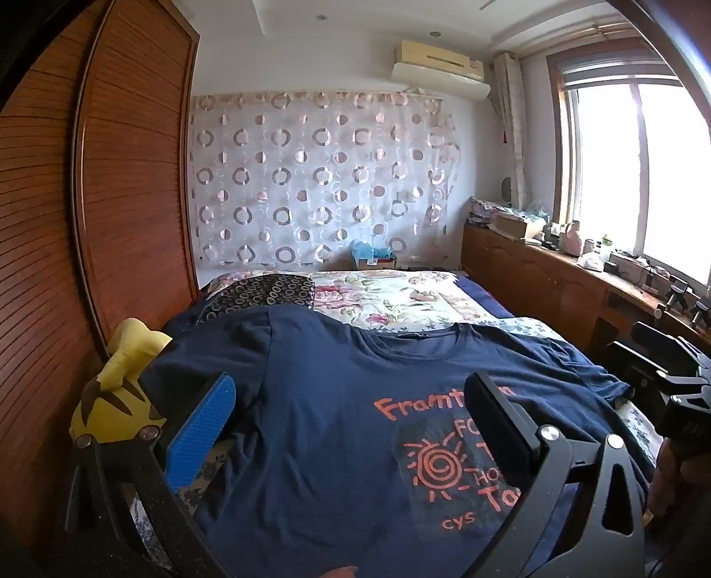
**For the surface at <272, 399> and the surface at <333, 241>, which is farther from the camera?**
The surface at <333, 241>

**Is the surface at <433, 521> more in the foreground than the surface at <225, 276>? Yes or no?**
Yes

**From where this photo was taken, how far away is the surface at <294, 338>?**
About 0.3 metres

